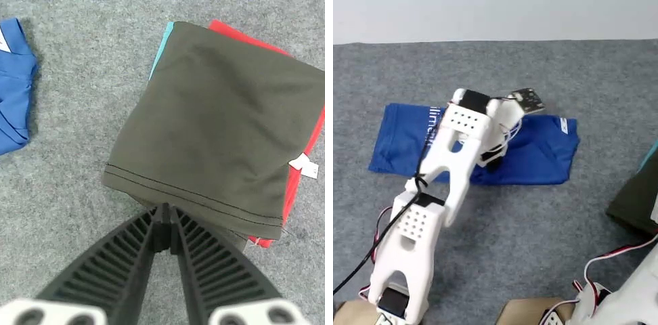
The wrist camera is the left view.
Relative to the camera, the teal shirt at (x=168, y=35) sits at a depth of thirty centimetres.
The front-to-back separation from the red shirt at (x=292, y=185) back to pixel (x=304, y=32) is nine centimetres.
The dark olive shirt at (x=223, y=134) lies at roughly twenty-six centimetres from the camera.
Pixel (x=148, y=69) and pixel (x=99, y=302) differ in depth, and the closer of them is pixel (x=99, y=302).
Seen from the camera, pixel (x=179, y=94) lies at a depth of twenty-seven centimetres.
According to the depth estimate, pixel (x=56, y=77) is thirty-two centimetres from the camera.
